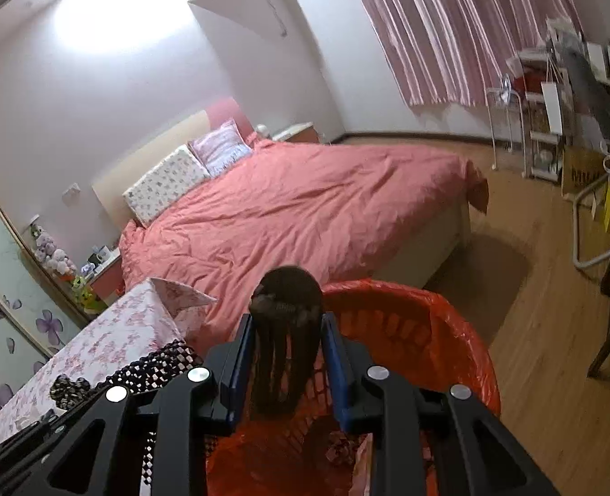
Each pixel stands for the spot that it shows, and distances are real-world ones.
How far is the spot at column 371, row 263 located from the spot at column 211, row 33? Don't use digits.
Two hundred sixty-two centimetres.

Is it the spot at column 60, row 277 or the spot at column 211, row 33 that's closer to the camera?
The spot at column 60, row 277.

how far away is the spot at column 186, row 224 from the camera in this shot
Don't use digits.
One hundred fifty-three centimetres.

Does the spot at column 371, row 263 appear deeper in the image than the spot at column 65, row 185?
No.

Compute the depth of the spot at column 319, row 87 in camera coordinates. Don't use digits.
Two hundred seventy-two centimetres.

